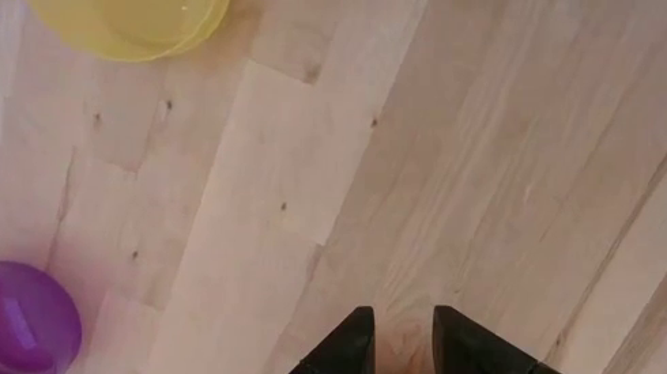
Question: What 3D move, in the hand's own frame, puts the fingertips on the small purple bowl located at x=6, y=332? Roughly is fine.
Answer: left 29 cm, down 12 cm, forward 19 cm

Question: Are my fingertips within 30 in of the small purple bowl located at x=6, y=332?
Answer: yes

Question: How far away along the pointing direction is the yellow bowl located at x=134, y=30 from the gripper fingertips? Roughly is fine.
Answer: ~21 cm

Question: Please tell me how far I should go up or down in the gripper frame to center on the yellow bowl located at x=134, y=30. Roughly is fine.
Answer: up 9 cm

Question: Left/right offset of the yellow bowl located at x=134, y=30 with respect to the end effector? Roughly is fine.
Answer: left 16 cm

